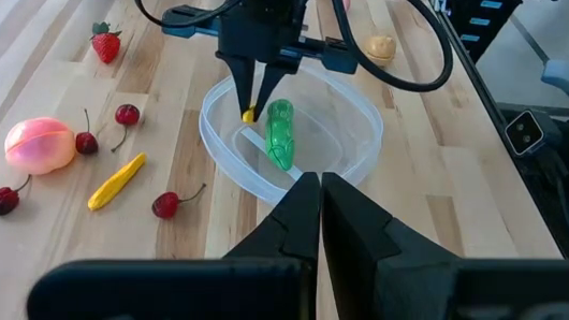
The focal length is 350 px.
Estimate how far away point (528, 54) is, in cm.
210.9
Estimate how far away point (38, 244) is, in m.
0.29
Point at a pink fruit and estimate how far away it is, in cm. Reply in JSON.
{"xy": [39, 141], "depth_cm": 30.6}
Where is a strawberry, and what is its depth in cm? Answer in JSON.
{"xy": [105, 44], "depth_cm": 42.2}
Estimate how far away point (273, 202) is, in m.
0.34
